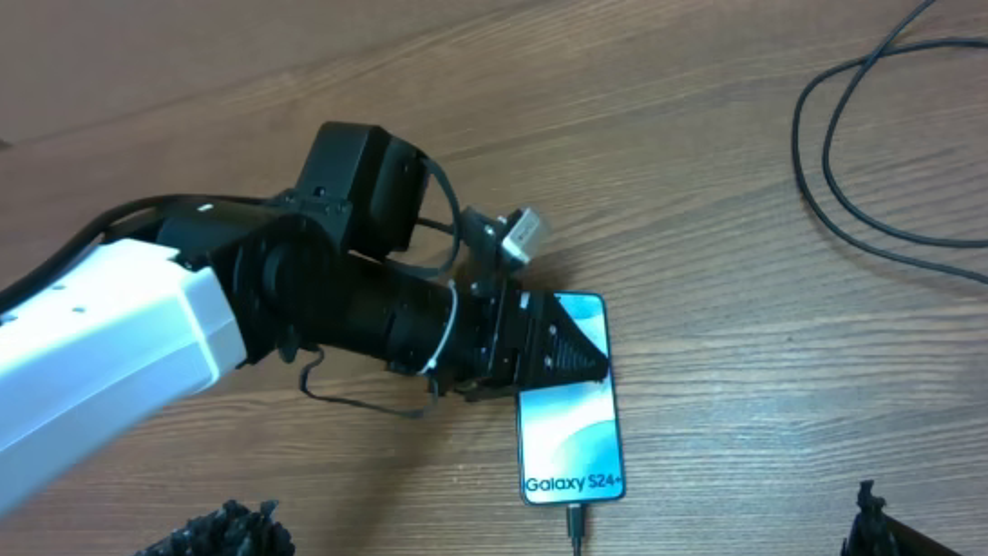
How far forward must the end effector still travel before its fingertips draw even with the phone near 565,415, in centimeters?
30.2

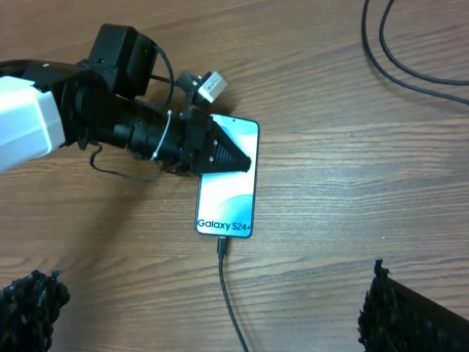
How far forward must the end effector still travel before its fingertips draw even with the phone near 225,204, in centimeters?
29.4

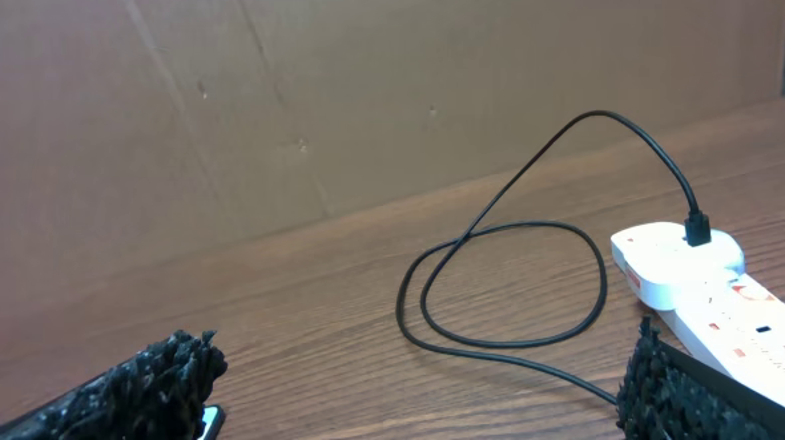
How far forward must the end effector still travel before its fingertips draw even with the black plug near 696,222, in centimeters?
17.9

